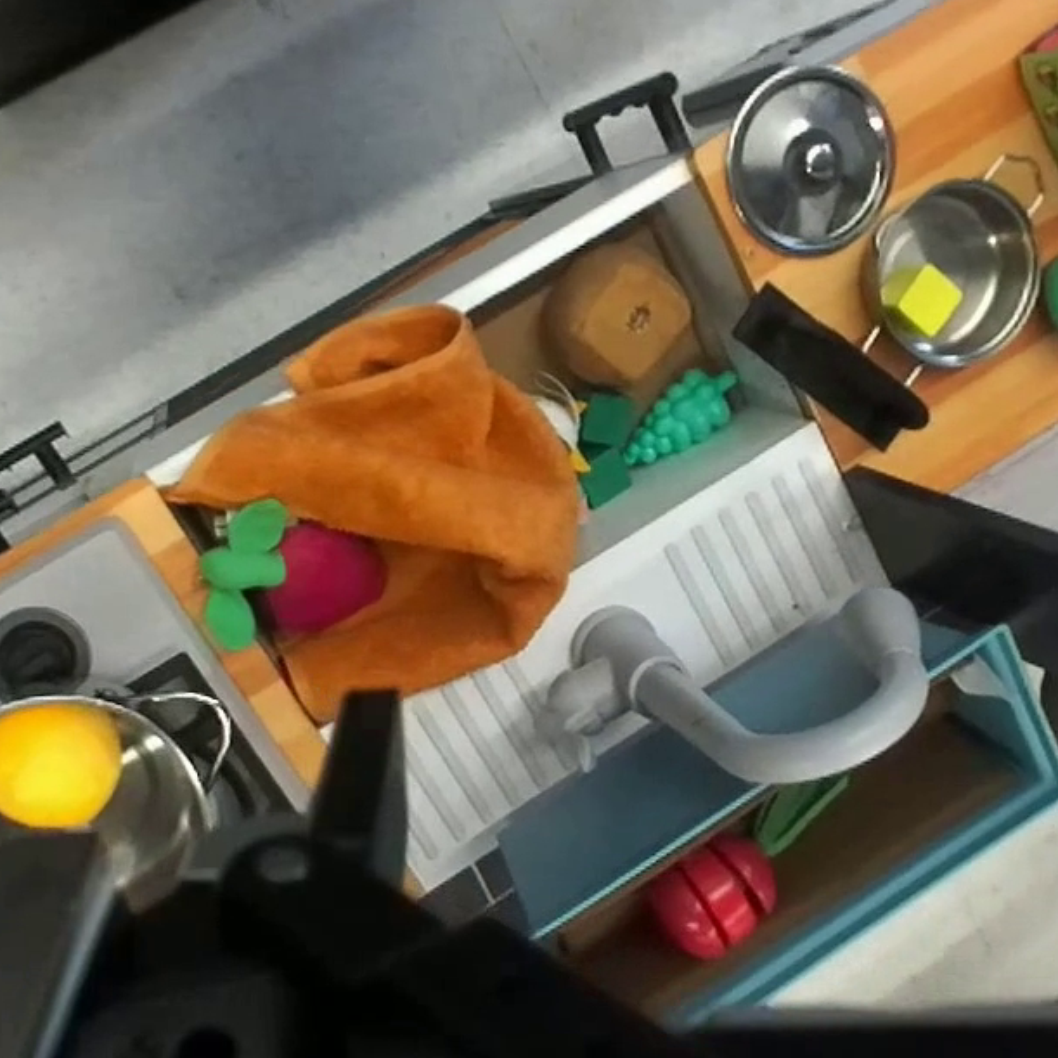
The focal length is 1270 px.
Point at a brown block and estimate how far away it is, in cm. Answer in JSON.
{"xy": [617, 312], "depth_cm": 69.4}
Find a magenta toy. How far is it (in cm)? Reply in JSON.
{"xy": [322, 579], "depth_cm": 65.9}
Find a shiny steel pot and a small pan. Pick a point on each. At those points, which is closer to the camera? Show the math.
Shiny steel pot: pixel (149, 811), depth ≈ 56.6 cm
Small pan: pixel (958, 267), depth ≈ 68.3 cm
Comparison: 56.6 < 68.3
Closer to the camera: shiny steel pot
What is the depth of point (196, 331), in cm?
111.9
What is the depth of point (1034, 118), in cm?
69.6
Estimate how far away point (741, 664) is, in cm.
71.4
